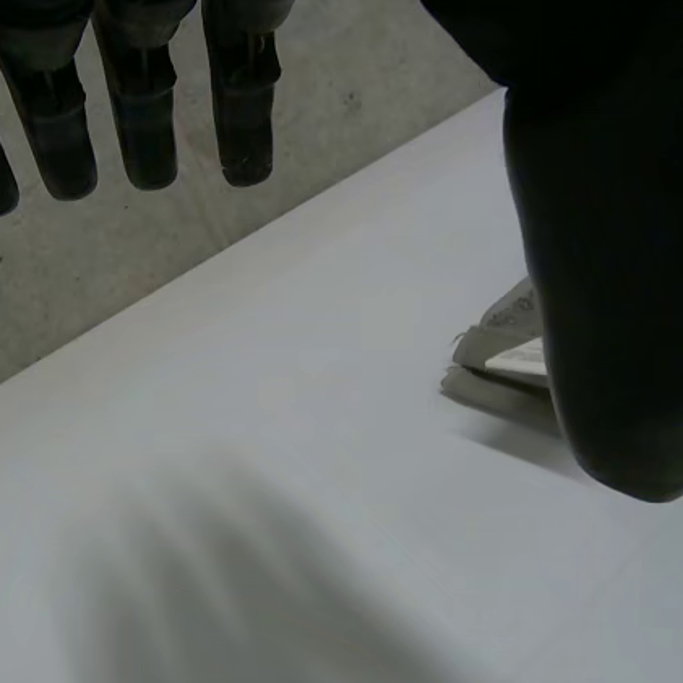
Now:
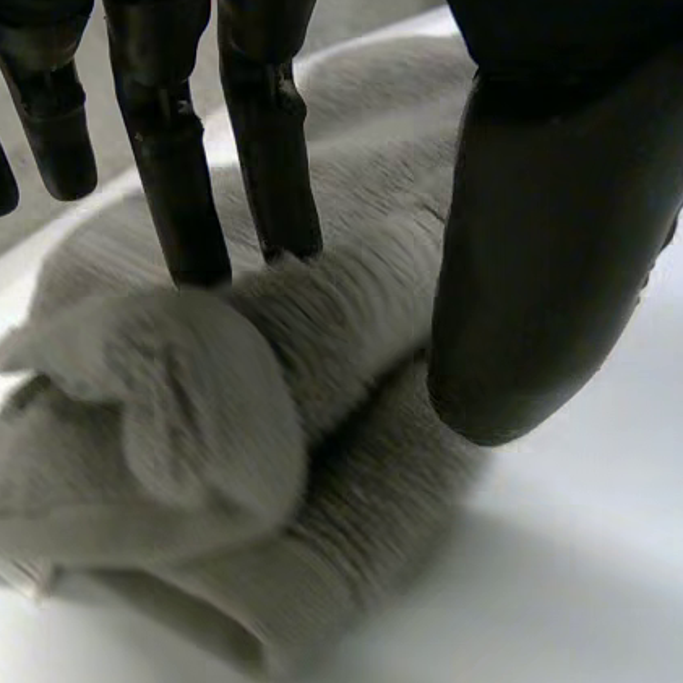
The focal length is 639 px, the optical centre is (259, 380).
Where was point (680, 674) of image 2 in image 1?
out of view
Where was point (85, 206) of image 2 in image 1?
[405, 153]
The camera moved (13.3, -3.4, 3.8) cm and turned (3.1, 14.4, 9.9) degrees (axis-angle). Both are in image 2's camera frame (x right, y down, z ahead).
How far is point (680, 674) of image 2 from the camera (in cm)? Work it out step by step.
In image 1: out of view, so can't triangulate
Estimated depth ~ 13.0 cm
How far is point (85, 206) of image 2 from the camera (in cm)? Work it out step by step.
In image 1: (405, 153)
Lens distortion: small
Corrected for the turn = (405, 153) rotated by (-3.1, -14.4, -9.9) degrees = (205, 188)
Disparity in x = 205 - 85 = 120 px
Pixels from centre = 205 - 259 = -54 px
Depth = (focal length * move right - pixels from centre * move ahead) / disparity = (639 * 13.3 - (-54) * 3.8) / 120 = (8498.7 - (-205.2)) / 120 = 8703.9 / 120 = 72.5 cm
